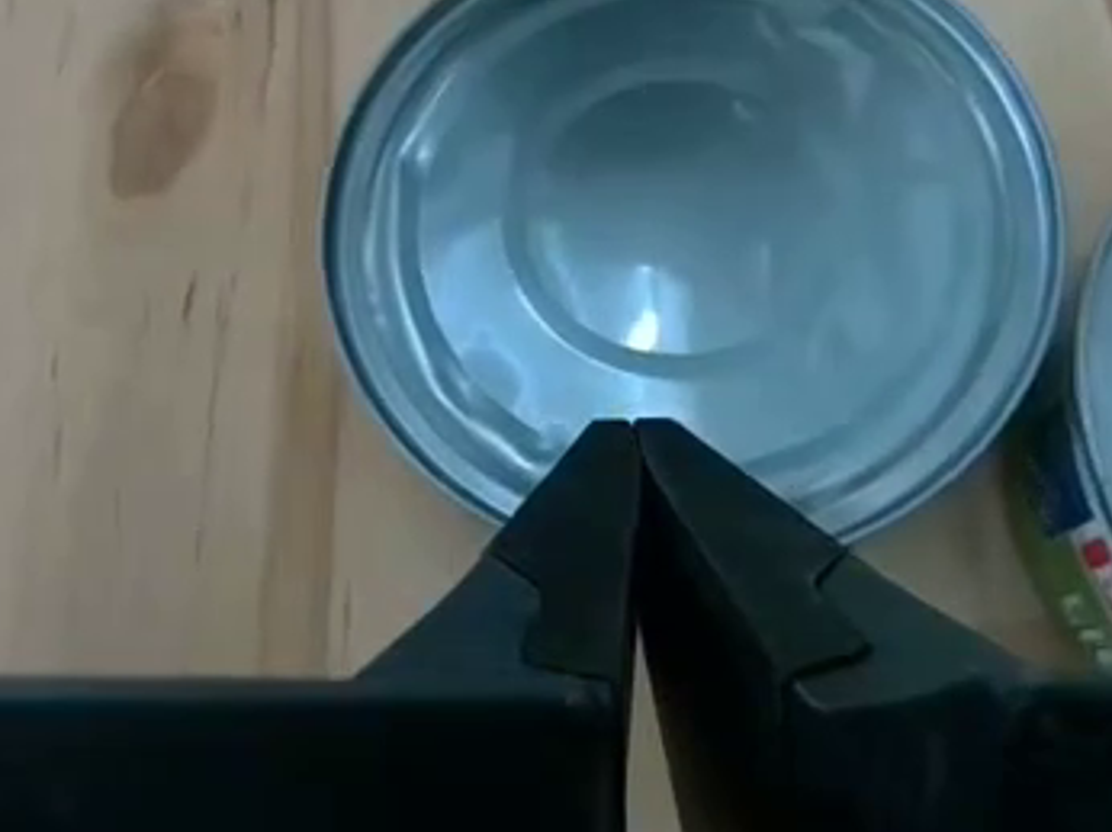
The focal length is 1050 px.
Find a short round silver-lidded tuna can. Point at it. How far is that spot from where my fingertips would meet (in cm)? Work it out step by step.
Where the fingertips would meet: at (643, 474), depth: about 11.0 cm
Short round silver-lidded tuna can: at (692, 191), depth: about 13.3 cm
Forward = object depth - fingertip depth = 13.3 - 11.0 = 2.3 cm
Right of the fingertips: about 0.8 cm
Down from the fingertips: about -3.2 cm
Straight-line distance = sqrt(forward^2 + right^2 + down^2) = sqrt(2.3^2 + 0.8^2 + (-3.2)^2) = 4.0 cm
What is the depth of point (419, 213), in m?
0.132
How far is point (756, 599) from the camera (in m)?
0.067
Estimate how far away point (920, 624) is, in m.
0.064
